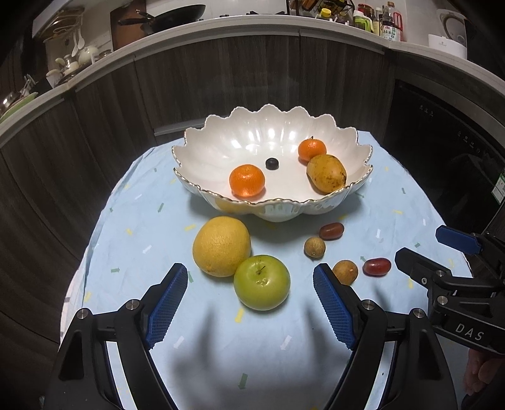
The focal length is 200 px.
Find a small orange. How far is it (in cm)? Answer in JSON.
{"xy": [246, 178], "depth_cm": 23.5}
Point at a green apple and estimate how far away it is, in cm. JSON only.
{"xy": [262, 281], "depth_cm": 14.2}
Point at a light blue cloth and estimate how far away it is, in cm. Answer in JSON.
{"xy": [290, 355], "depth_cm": 13.0}
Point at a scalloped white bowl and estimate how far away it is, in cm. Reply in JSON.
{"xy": [246, 137], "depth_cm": 34.6}
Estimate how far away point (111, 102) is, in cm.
53.7
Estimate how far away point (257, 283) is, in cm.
14.2
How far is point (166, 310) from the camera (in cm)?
7.8
